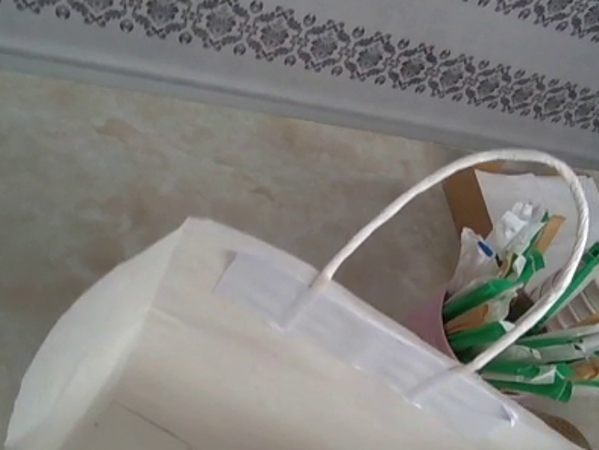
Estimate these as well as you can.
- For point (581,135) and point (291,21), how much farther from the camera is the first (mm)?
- 249 mm
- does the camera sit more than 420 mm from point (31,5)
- Yes
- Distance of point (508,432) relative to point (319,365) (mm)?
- 97 mm
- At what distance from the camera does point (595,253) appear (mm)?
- 428 mm
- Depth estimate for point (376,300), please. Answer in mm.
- 607 mm
